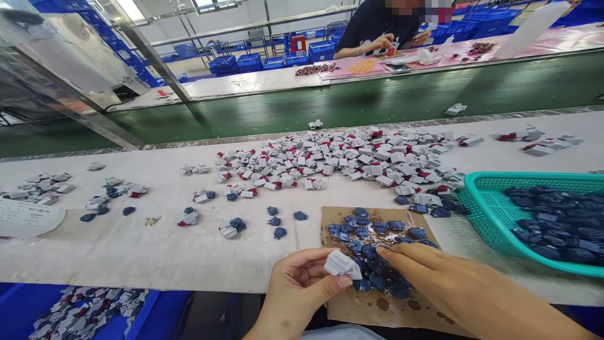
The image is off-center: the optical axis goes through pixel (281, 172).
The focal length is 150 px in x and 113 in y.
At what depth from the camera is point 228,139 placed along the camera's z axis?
45.6cm

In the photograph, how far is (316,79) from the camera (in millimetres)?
693

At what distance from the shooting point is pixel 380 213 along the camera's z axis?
25.1 centimetres

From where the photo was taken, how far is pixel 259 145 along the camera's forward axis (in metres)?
0.40

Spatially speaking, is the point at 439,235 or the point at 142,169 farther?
the point at 142,169

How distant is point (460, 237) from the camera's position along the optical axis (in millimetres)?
220

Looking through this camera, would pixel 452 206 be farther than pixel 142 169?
No

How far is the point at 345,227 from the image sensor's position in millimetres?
232

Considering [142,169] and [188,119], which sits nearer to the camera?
[142,169]

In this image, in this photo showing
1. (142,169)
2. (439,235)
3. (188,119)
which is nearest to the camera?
(439,235)

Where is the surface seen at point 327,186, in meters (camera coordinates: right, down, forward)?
(0.094, 0.038, 0.303)

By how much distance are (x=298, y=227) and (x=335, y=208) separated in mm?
79

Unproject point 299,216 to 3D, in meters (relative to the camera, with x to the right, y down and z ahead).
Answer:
(0.033, 0.103, 0.259)

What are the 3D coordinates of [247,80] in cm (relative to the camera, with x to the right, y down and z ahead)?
(-18.6, -68.4, 83.4)

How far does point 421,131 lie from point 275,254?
1.523 feet

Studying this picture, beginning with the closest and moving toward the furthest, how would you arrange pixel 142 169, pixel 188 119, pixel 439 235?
pixel 439 235
pixel 142 169
pixel 188 119

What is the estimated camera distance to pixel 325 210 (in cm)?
26.7

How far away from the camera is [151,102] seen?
2.612ft

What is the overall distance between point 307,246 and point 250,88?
2.864 feet

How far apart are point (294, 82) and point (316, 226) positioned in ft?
2.71

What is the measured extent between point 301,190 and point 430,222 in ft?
0.70

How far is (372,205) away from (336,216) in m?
0.07

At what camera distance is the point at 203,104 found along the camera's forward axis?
4.50m
